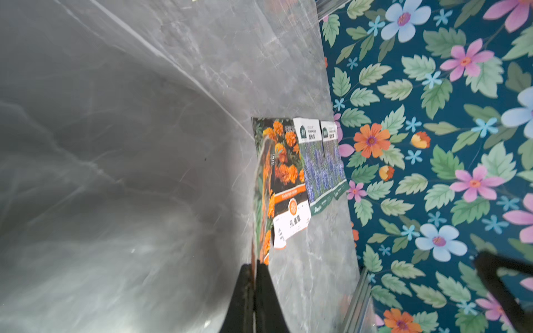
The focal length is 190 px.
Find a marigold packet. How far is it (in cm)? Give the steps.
Position in the image: (289, 212)
Edges: (273, 118), (293, 234)
Size in pixels = √((293 - 273)² + (234 - 118)²) = 118 px
Physical size ≈ 17.3 cm
Depth = focal length · physical size / size in pixels = 190 · 17.3 / 118 = 27.9 cm
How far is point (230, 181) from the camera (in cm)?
21.4
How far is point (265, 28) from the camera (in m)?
0.31
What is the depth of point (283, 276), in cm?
26.8
